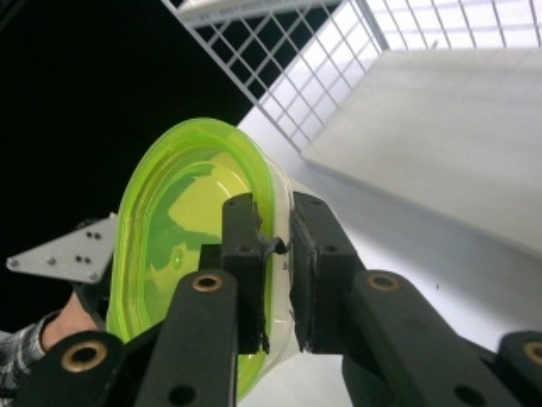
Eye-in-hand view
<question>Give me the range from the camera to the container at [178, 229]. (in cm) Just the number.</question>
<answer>19.0</answer>
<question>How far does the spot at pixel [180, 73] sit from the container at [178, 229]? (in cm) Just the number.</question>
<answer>103.5</answer>
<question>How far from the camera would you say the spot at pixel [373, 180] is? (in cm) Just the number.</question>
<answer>32.4</answer>
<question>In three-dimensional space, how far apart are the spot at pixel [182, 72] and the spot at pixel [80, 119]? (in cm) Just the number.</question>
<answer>33.4</answer>
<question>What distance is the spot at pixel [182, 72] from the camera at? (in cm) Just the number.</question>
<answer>111.2</answer>
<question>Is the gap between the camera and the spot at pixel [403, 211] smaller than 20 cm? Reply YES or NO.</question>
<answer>NO</answer>
